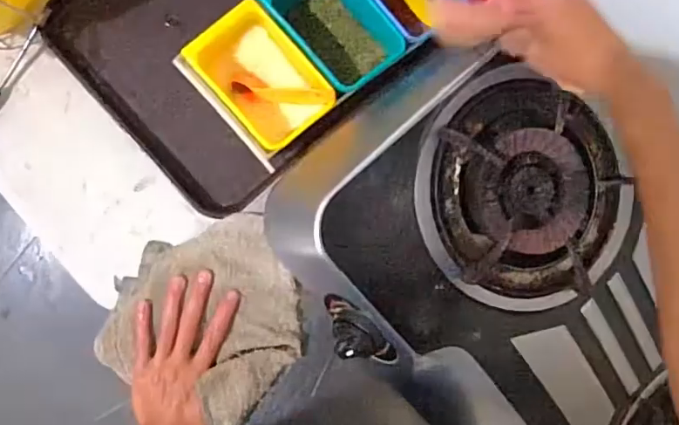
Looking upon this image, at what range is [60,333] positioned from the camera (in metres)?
1.21

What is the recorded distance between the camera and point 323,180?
1.586 ft

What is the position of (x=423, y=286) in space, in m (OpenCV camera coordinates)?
(0.074, 0.064, 0.463)

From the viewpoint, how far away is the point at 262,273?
1.659ft

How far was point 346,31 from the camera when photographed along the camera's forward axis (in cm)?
53.7

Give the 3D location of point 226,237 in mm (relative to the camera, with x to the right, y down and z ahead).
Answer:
(-108, 22, 501)

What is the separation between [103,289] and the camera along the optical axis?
1.766 feet

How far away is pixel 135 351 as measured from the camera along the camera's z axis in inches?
19.07

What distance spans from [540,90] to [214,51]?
0.30m

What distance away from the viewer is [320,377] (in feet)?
1.73

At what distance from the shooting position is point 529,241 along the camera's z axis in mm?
470

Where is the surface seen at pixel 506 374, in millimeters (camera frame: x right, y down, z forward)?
(164, 154, 487)

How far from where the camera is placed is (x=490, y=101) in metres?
0.45
